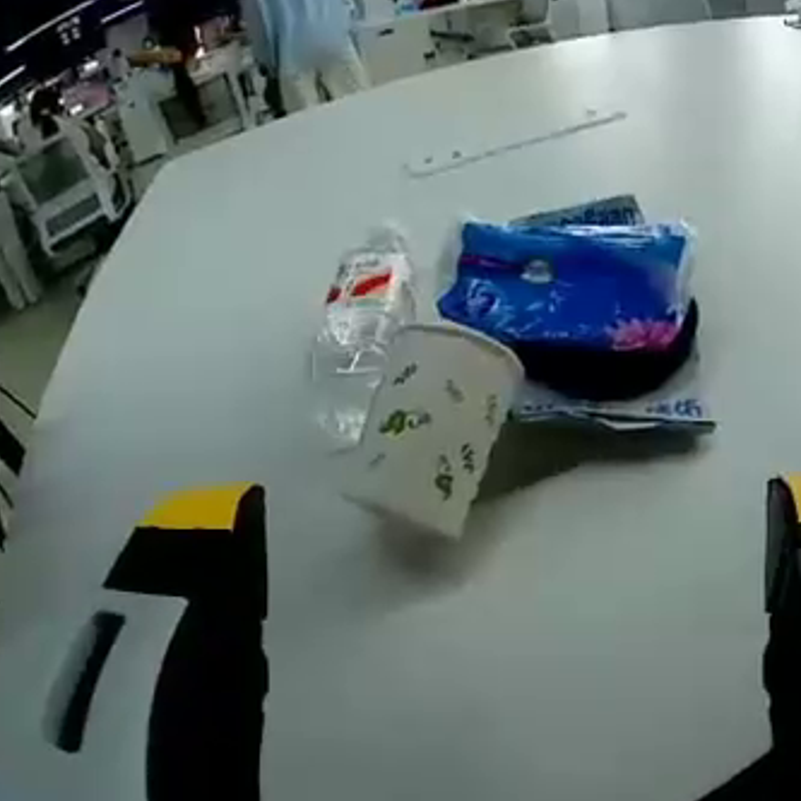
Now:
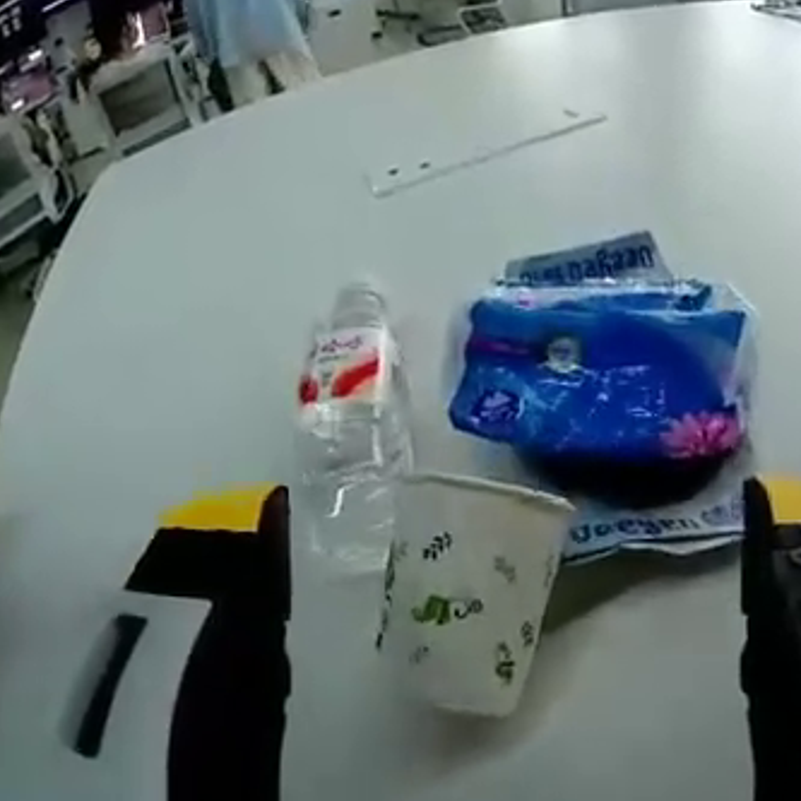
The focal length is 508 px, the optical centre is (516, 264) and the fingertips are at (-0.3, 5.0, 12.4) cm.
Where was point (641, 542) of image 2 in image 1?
[583, 413]
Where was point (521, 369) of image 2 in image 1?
[502, 279]
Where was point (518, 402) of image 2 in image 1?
[494, 302]
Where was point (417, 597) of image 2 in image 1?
[384, 415]
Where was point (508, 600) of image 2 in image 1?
[454, 417]
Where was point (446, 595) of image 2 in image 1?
[405, 409]
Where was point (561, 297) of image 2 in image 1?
[541, 230]
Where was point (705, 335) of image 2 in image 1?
[655, 258]
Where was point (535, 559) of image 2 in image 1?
[480, 389]
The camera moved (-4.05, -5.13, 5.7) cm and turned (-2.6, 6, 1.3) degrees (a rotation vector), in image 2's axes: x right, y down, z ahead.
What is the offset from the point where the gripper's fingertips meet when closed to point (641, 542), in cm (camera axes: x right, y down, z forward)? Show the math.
Same point in image 1: (583, 413)
Lens distortion: too large to triangulate
Estimated depth ≈ 17.7 cm
Right of the camera ≈ 5.0 cm
Down from the camera ≈ 11.1 cm
From the fingertips = (right, down, depth) − fingertips = (5.0, 11.1, 17.7) − (-0.3, 5.0, 12.4) = (5.3, 6.1, 5.3) cm
Between the fingers? no
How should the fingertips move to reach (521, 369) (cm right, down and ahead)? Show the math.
Same point in image 1: (502, 279)
Lens distortion: small
Without the rotation = (502, 279) rotated by (2.6, -6, -1.3) degrees = (449, 257)
Disparity in y = 257 − 369 = -112 px
Pixels from centre = 257 − 264 = -7 px
Depth = (focal length × move down − pixels from centre × move ahead) ÷ disparity = (508 × (-5.13) − (-7) × 5.7) ÷ (-112) = (-2606.04 − (-39.9)) ÷ (-112) = -2566.14 ÷ (-112) = 22.9 cm
Right of the camera = (x − centre x) × depth ÷ focal length = (521 − 516) × 22.9 ÷ 508 = 0.2 cm
Down from the camera = (y − centre y) × depth ÷ focal length = (369 − 264) × 22.9 ÷ 508 = 4.7 cm
From the fingertips = (right, down, depth) − fingertips = (0.2, 4.7, 22.9) − (-0.3, 5.0, 12.4) = (0.5, -0.3, 10.5) cm
Between the fingers? no
